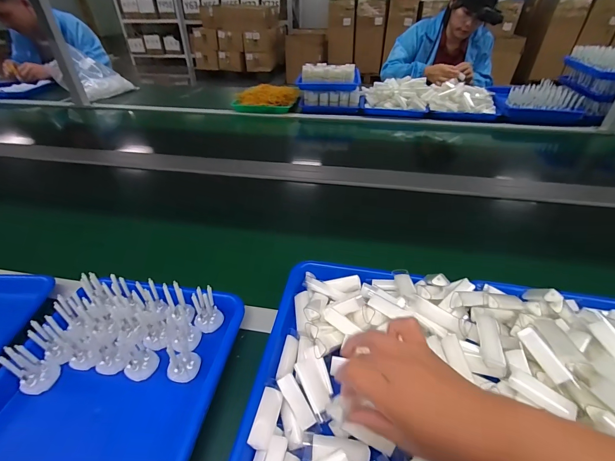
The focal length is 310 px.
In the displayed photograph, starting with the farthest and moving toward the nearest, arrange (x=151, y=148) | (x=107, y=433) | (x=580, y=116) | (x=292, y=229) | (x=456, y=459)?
(x=292, y=229) > (x=151, y=148) > (x=580, y=116) > (x=107, y=433) > (x=456, y=459)

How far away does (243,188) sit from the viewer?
249.1 centimetres

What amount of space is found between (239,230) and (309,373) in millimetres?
2385

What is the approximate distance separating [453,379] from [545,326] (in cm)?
19.8

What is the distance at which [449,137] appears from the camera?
3.877ft

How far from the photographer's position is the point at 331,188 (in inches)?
112.71

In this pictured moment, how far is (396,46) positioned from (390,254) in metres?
1.396

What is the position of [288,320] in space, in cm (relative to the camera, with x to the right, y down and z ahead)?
(-2.6, 12.1, 40.9)

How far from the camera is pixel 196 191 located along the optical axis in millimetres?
2289

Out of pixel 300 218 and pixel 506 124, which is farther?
pixel 300 218

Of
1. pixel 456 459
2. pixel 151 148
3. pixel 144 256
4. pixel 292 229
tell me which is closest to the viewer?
pixel 456 459

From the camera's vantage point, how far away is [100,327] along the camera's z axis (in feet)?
1.263

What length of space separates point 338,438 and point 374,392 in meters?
0.125

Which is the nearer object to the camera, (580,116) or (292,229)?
(580,116)

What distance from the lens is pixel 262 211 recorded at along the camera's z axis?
2.740 meters

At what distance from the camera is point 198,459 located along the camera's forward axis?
12.48 inches

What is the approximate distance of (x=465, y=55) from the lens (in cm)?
140.9

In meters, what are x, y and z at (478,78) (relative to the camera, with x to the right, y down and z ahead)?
(0.781, -0.699, 1.430)

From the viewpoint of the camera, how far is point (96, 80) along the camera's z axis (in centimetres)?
132.2

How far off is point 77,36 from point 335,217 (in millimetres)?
2154

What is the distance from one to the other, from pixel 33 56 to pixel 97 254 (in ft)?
3.511

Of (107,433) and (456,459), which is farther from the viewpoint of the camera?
(107,433)

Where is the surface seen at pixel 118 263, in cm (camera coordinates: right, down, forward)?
(-113.4, 19.7, 182.0)
